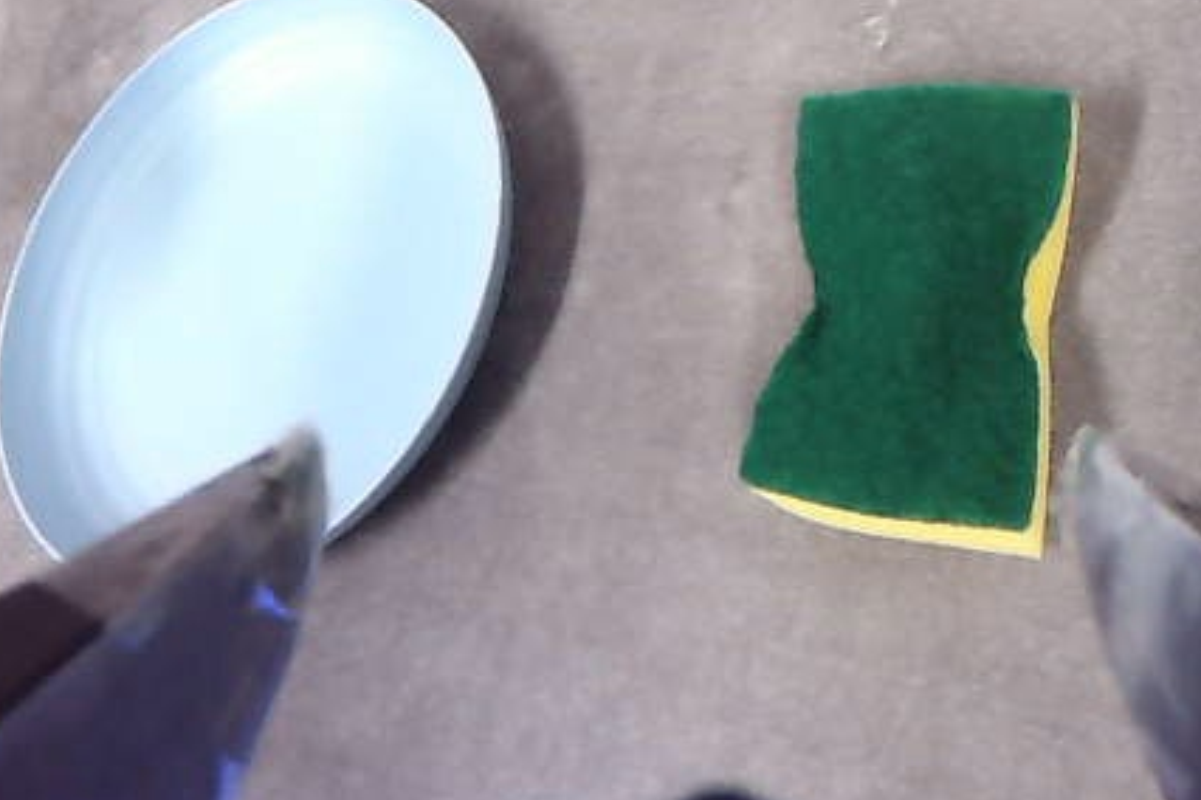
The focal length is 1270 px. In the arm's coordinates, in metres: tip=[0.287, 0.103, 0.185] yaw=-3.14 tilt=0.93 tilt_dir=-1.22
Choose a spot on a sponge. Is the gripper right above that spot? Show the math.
Sponge: pixel (920, 314)
Where the gripper would land: (1026, 690)
Error right in the picture ~ -0.008 m
Error up in the picture ~ 0.074 m
Picture right, in the arm's axes = (cos(yaw), sin(yaw)) = (cos(-3.14), sin(-3.14)) = (-1.000, -0.002)
Picture up, in the arm's axes = (-sin(yaw), cos(yaw)) = (0.002, -1.000)
Move = error right * picture right + error up * picture up = -0.008 * (-1.000, -0.002) + 0.074 * (0.002, -1.000) = (0.008, -0.074) m
Goal = tip + move = (0.287, 0.103) + (0.008, -0.074) = (0.295, 0.029) m
Distance to move = sqrt(0.008**2 + (-0.074)**2) = 0.074 m
Lined up (within 0.02 m)? 0.074 >= 0.02, so no
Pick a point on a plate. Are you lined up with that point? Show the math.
Plate: pixel (260, 263)
Where the gripper would land: (1026, 690)
Error right in the picture ~ -0.232 m
Error up in the picture ~ 0.141 m
Picture right, in the arm's axes = (cos(yaw), sin(yaw)) = (cos(-3.14), sin(-3.14)) = (-1.000, -0.002)
Picture up, in the arm's axes = (-sin(yaw), cos(yaw)) = (0.002, -1.000)
Move = error right * picture right + error up * picture up = -0.232 * (-1.000, -0.002) + 0.141 * (0.002, -1.000) = (0.232, -0.141) m
Goal = tip + move = (0.287, 0.103) + (0.232, -0.141) = (0.519, -0.038) m
Distance to move = sqrt(0.232**2 + (-0.141)**2) = 0.271 m
Lined up (within 0.02 m)? 0.271 >= 0.02, so no
